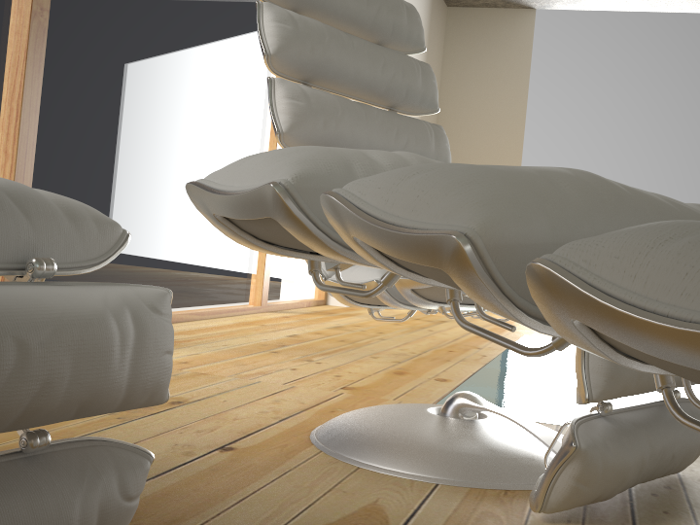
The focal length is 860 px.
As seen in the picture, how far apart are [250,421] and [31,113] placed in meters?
1.27

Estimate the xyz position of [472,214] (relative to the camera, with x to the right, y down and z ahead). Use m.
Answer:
(0.06, -0.02, 0.42)

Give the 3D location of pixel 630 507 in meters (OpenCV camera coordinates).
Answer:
(0.44, 0.38, 1.34)

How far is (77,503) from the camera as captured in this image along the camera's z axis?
812 millimetres

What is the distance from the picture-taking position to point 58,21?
8.48ft

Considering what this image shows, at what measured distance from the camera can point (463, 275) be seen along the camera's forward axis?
42 cm

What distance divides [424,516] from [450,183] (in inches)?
33.6

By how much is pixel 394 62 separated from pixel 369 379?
926 mm

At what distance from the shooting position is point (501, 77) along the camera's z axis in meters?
7.02

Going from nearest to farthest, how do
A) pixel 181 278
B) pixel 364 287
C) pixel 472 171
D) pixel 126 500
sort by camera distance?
pixel 472 171, pixel 364 287, pixel 126 500, pixel 181 278

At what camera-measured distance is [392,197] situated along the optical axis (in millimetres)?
461

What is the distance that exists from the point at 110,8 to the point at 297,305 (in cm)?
224

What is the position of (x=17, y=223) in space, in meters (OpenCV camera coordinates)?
(-0.31, -0.04, 0.81)

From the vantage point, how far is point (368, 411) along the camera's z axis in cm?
166

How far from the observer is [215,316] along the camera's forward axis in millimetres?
3768

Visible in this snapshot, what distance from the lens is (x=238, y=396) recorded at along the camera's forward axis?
1981mm

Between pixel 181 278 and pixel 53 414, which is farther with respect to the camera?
pixel 181 278

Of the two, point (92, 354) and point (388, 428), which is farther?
point (388, 428)

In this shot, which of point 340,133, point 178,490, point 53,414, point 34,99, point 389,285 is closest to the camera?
point 389,285

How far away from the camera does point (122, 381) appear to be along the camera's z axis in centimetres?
80

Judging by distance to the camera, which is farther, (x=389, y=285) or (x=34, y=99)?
(x=34, y=99)

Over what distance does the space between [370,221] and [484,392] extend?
1973 millimetres

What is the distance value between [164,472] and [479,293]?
3.25ft
